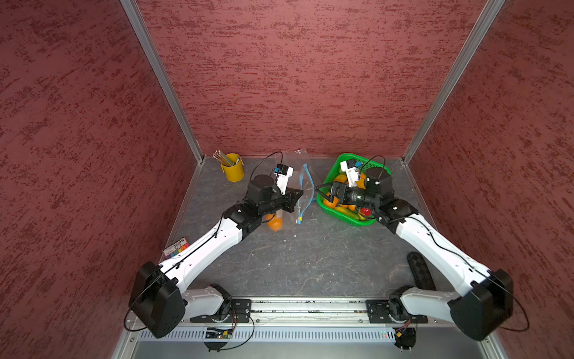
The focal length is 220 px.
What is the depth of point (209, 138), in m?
1.168
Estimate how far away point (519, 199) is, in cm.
64.7
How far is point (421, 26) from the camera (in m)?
0.765
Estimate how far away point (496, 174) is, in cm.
72.1
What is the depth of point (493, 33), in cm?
73.3
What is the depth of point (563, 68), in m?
0.546
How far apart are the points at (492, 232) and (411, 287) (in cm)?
34.8
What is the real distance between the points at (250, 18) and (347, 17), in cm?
33.0
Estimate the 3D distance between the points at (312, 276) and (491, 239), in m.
0.633
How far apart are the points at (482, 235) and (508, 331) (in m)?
0.292
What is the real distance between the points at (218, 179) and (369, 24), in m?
0.935
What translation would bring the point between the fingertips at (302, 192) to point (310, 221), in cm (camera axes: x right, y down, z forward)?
4.5, 14.8, 22.0
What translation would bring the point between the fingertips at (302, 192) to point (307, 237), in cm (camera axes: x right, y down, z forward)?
2.8, 20.6, 17.5
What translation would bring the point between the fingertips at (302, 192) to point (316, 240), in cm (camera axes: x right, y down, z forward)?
6.7, 21.6, 16.8
